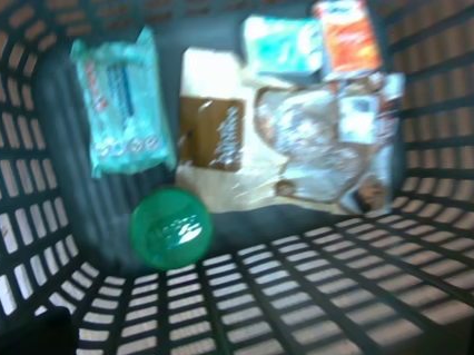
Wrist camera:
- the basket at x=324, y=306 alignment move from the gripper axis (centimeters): right 5 / down 10
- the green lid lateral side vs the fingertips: left
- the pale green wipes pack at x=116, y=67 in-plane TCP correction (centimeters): left 12 / up 4
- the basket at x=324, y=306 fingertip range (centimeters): 16
